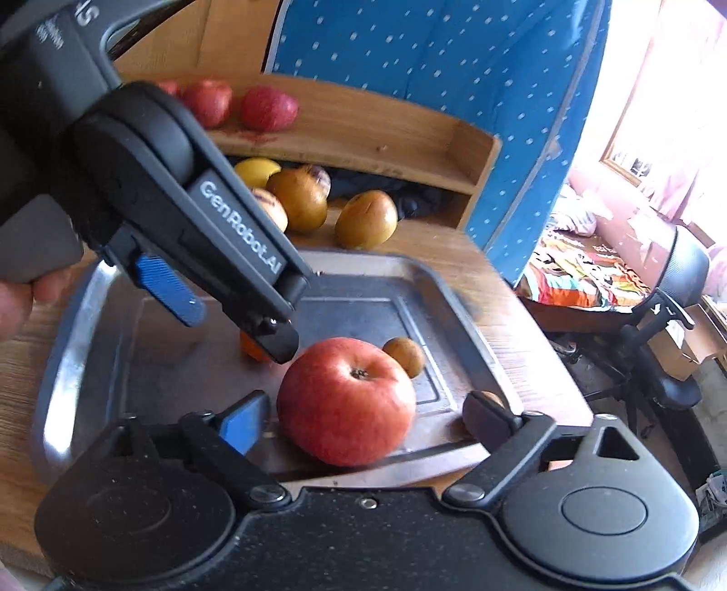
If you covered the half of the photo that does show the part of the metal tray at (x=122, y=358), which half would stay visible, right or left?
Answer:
right
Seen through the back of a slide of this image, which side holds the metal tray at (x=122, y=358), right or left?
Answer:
right
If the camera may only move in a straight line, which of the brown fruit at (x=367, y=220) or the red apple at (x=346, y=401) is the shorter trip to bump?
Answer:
the red apple
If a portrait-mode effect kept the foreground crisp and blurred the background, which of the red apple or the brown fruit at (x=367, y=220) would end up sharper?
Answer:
the red apple
